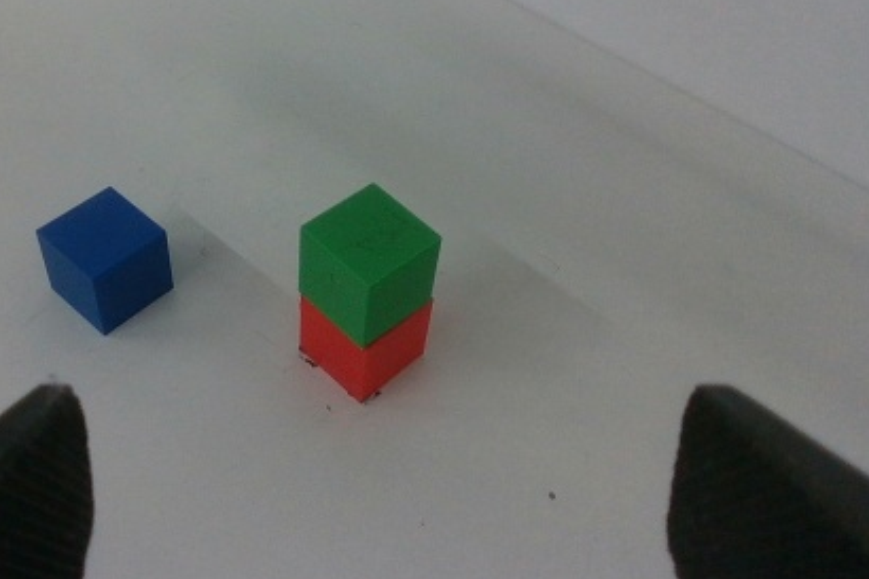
**Question:** Which way to the blue cube located at column 107, row 253 from the tool tip, left or right?
**Answer:** left

**Question:** Going 80 cm along the direction the fingers point: short of the blue cube located at column 107, row 253 still?
**Answer:** no

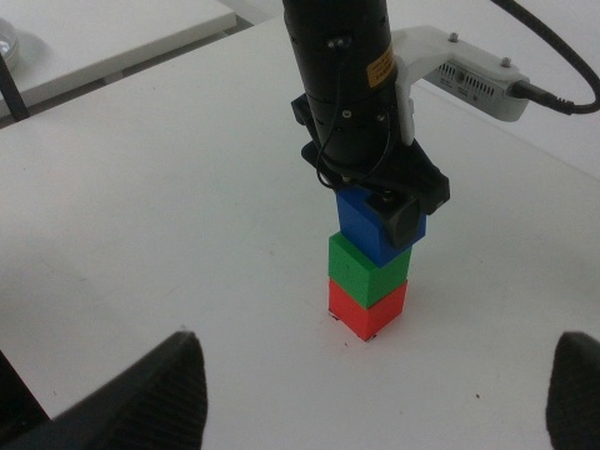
**Question:** Going 24 cm along the direction the fingers point: short of the green cube still?
**Answer:** yes

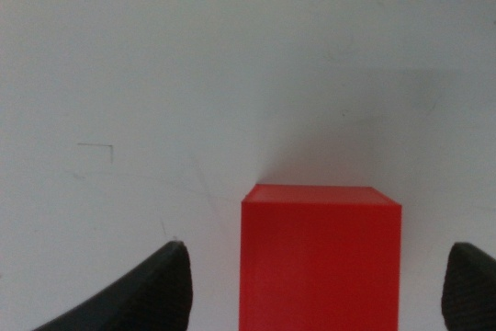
**Question:** Going 3.8 cm along the direction the fingers point: short of the red cube still?
**Answer:** no

